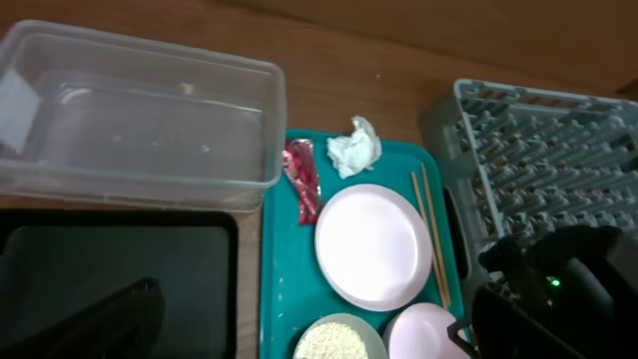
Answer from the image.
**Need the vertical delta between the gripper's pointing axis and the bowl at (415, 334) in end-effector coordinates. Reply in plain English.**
Nudge it 0.320 metres down.

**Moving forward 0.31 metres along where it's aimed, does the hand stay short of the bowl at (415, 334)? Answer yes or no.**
no

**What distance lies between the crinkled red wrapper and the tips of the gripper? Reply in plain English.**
roughly 0.401 metres

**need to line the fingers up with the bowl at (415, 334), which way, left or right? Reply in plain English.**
Easy: right.

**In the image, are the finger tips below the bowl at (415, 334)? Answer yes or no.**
No.

